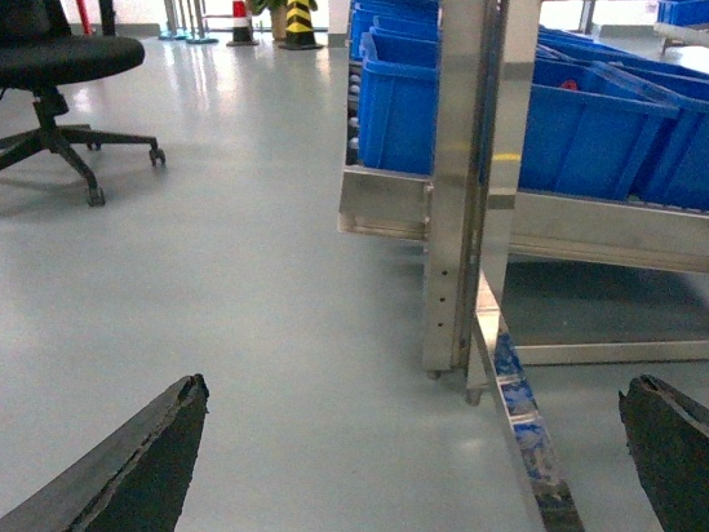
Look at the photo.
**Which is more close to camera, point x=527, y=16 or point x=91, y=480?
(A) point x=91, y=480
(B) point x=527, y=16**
(A)

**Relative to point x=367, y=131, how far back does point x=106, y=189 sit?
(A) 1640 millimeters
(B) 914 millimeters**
(B)

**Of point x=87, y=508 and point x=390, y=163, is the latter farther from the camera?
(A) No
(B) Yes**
(B)

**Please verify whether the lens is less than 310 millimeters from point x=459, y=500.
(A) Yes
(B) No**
(B)

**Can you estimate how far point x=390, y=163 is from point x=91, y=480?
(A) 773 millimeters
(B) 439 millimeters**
(A)

